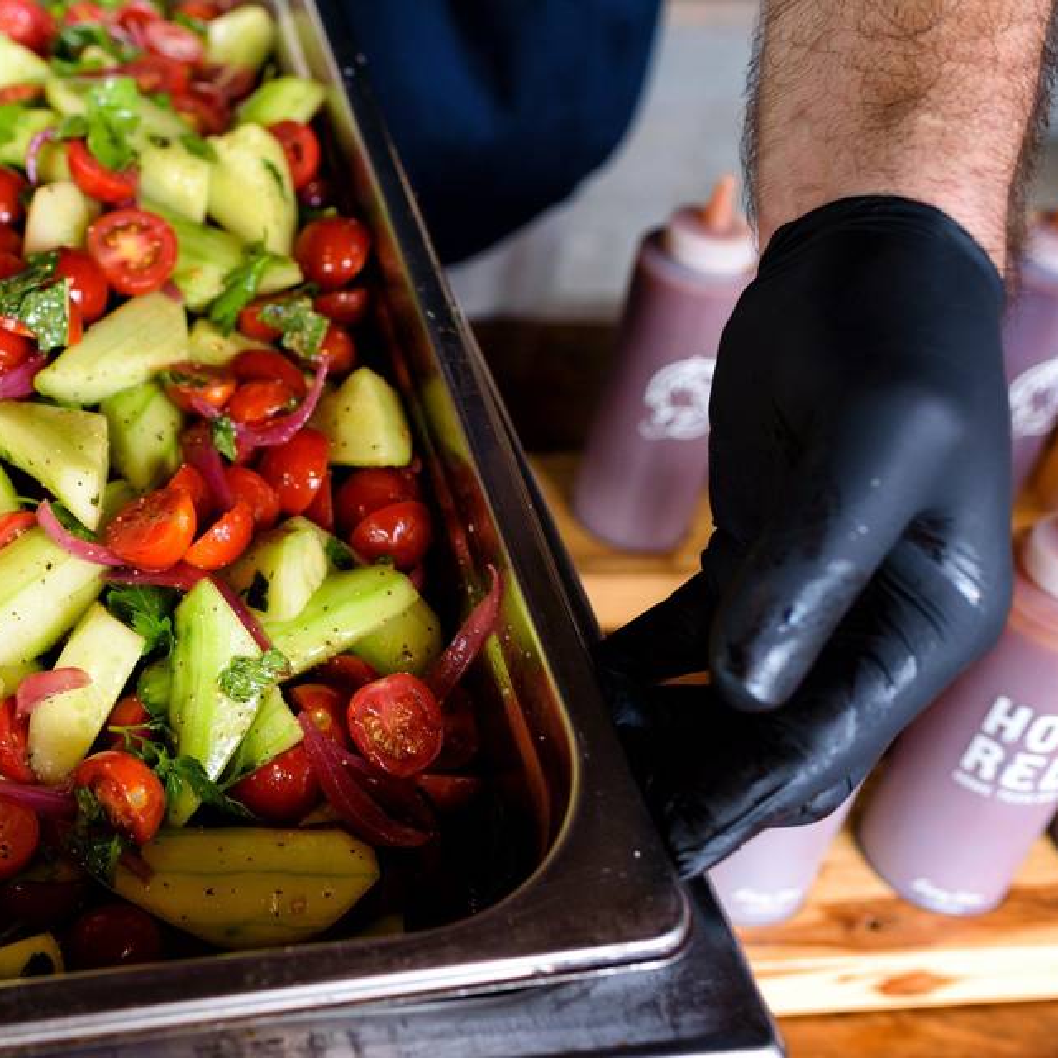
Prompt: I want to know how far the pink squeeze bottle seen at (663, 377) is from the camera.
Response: Approx. 773 mm

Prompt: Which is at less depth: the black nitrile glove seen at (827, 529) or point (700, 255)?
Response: The black nitrile glove seen at (827, 529)

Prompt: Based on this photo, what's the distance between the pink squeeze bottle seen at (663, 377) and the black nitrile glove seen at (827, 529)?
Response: Approx. 305 mm

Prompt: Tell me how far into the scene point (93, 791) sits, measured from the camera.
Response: Approx. 541 mm

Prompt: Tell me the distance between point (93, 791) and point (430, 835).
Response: Approx. 99 mm

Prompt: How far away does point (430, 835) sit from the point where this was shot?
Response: Approx. 552 mm

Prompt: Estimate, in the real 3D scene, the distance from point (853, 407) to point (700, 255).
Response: Approx. 283 mm

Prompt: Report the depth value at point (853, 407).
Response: Approx. 483 mm

